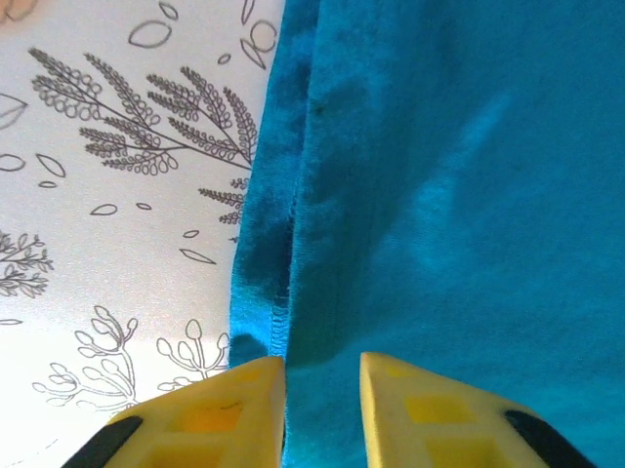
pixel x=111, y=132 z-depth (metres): 0.084
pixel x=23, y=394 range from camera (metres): 0.101
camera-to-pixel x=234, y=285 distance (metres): 0.099
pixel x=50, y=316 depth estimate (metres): 0.095
